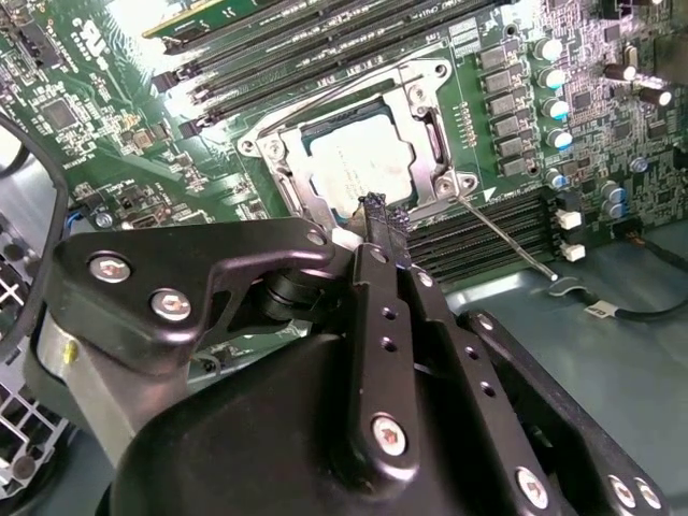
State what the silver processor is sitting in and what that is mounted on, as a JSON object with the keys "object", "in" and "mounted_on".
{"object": "processor", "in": "metal-framed socket", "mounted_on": "green circuit board"}
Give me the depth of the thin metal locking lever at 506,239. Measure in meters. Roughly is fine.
It's 0.22 meters away.
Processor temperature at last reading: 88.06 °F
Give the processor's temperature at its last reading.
88.06 °F
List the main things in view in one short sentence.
A black gripper, a green circuit board, a processor in its socket, memory slots, capacitors and some cables are in view.
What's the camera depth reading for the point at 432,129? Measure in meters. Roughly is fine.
I'd say 0.20 meters.
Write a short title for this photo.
Robot gripper over a green motherboard
